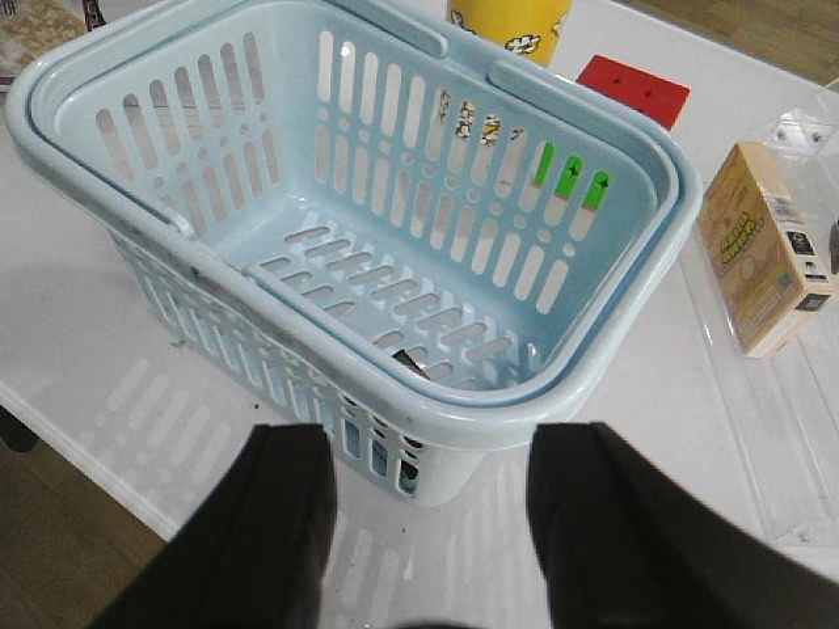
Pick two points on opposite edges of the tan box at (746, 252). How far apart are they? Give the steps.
Real size ≈ 8.2 cm
Edges: (713, 269), (804, 225)
Apparent size = √((804 − 713)² + (269 − 225)²) = 101 px
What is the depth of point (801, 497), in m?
0.436
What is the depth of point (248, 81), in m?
0.441
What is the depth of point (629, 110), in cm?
35.8
